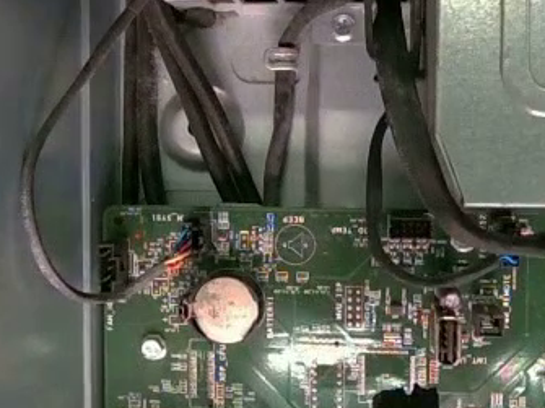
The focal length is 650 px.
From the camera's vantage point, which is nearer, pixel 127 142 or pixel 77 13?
pixel 77 13

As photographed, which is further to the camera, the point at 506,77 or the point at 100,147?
the point at 100,147

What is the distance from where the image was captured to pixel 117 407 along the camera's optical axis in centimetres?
21.0

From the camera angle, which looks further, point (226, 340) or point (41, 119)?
point (226, 340)

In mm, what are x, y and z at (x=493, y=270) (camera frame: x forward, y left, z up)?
(188, -66, -20)

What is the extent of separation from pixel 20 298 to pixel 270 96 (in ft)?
0.315

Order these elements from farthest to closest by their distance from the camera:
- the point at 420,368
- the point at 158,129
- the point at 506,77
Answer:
the point at 158,129 > the point at 420,368 > the point at 506,77

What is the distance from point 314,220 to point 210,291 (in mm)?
37

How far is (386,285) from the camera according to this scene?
0.193 metres

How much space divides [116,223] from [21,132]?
50 millimetres

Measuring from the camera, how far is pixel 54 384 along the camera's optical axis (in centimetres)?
18.4

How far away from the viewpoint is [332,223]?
0.194 meters

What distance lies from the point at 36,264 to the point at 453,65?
0.118 m

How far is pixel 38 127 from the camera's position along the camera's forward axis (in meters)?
0.170

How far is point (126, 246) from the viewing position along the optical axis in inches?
8.01

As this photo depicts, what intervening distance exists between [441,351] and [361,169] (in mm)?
61

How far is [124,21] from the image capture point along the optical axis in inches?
7.15

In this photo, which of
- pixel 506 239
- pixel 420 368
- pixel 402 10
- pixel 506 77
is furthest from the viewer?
pixel 420 368

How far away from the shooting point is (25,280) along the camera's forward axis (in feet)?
0.548

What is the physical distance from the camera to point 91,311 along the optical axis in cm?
20.5

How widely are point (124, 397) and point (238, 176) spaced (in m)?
0.077

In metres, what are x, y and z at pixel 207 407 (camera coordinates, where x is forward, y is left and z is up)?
(0.205, 0.020, -0.063)

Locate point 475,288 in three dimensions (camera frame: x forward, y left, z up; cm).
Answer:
(18.9, -6.1, -2.5)
